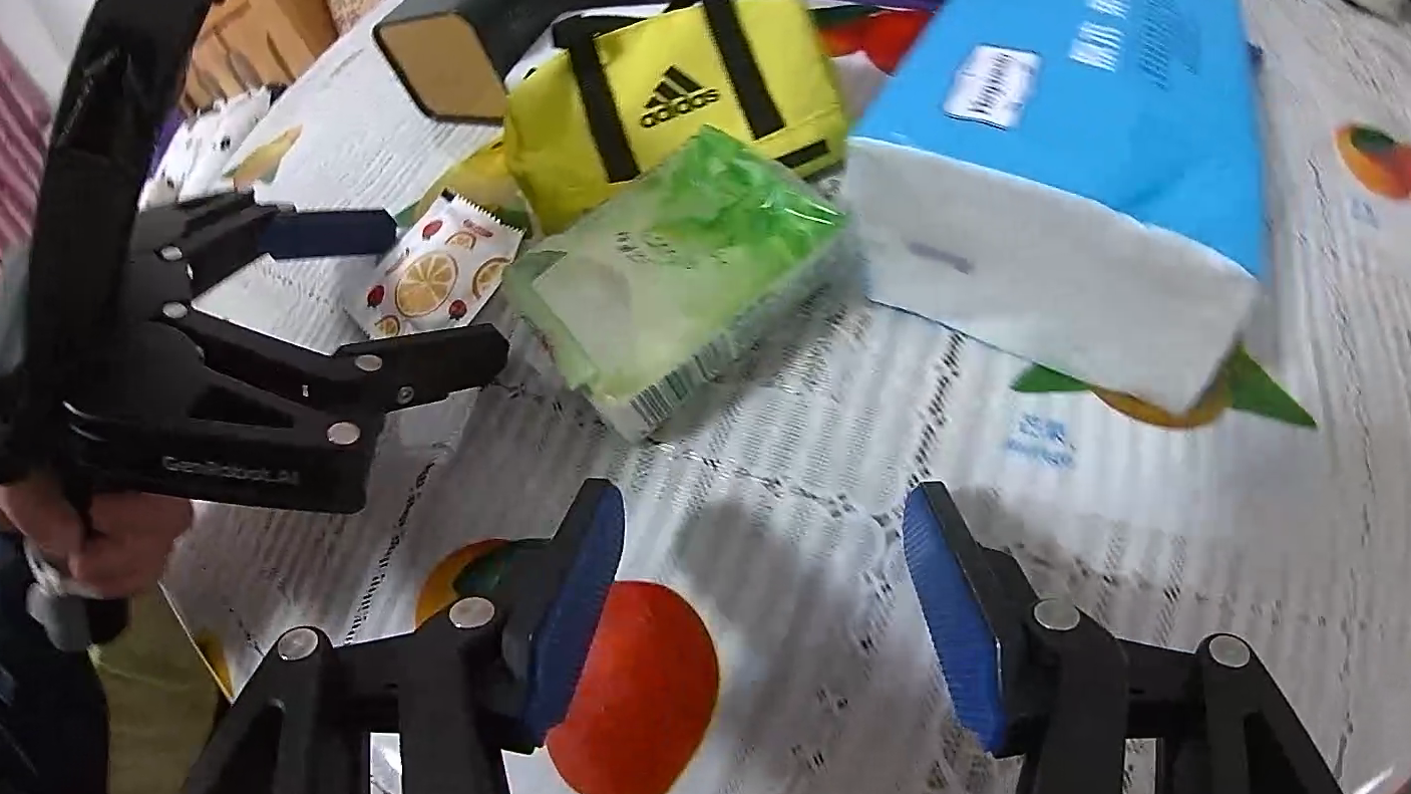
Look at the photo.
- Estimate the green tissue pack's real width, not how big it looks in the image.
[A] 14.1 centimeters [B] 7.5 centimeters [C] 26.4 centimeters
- B
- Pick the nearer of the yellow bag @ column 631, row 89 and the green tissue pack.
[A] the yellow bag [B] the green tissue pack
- B
